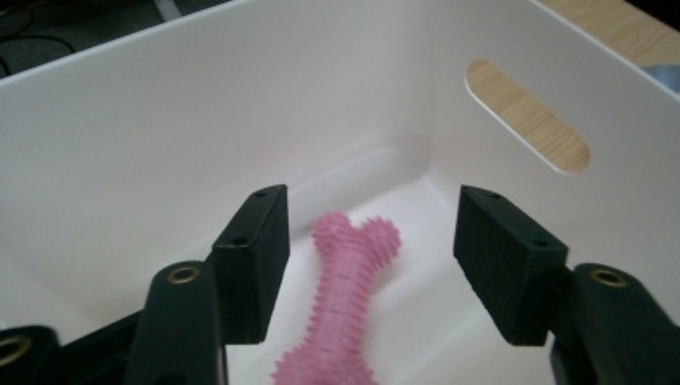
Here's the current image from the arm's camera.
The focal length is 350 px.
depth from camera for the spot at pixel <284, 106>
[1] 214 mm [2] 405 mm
[1]
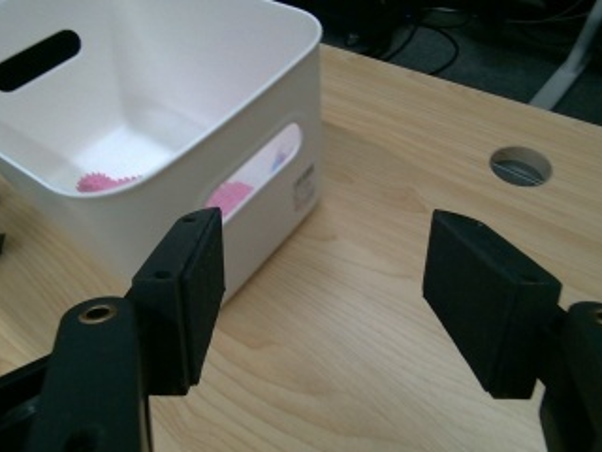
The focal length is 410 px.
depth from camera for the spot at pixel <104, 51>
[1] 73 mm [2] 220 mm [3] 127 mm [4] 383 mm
[4]
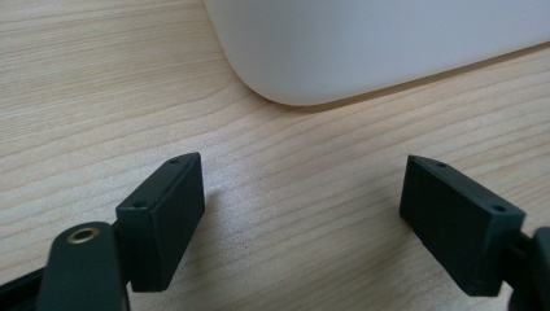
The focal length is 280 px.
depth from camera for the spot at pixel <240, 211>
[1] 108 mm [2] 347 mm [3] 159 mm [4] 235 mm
[1]
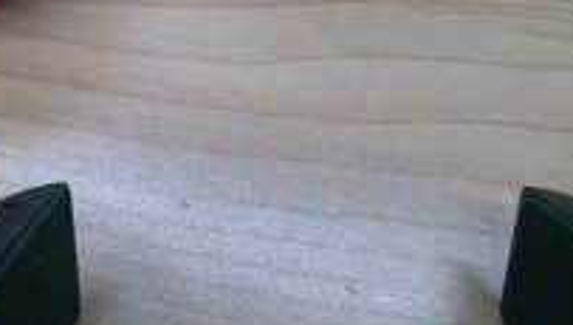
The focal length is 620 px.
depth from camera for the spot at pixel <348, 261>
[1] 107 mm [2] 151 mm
[1]
